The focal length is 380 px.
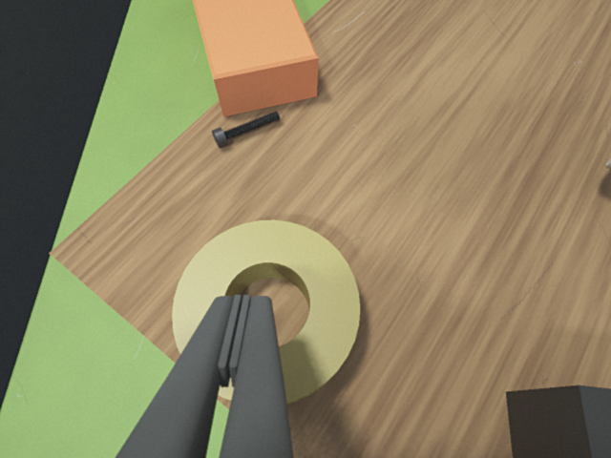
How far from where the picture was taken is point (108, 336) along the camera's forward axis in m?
0.154

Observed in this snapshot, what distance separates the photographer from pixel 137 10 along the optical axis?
23.8cm

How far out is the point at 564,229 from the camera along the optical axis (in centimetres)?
17.5

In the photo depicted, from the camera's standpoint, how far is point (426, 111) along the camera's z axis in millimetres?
204

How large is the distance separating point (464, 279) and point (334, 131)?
0.096 m

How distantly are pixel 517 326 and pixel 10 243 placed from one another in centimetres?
51.8

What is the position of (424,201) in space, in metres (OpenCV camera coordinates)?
(0.056, -0.013, 0.181)

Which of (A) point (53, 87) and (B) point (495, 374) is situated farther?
(A) point (53, 87)

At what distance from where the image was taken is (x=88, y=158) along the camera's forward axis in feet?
0.625

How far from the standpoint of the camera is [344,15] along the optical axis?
237 millimetres

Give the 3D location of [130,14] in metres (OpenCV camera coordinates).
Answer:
(-0.108, -0.133, 0.237)

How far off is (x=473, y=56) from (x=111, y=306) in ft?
0.757

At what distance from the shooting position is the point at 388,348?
15.2cm

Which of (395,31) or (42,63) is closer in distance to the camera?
(395,31)

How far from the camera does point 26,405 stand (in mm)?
143

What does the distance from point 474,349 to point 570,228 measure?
0.076m

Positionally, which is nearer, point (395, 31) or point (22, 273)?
point (395, 31)

